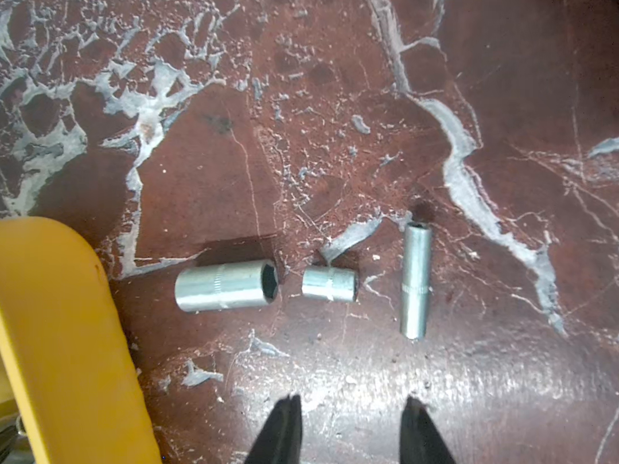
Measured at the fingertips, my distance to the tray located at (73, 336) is 15.1 centimetres.
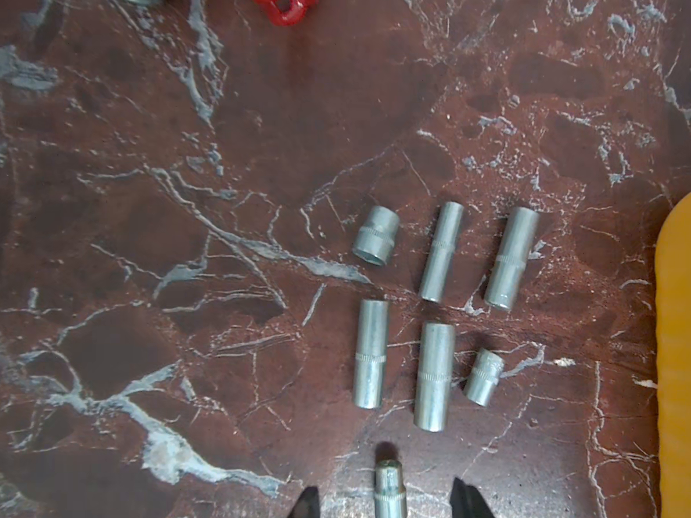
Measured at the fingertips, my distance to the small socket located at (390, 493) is 10.4 centimetres.
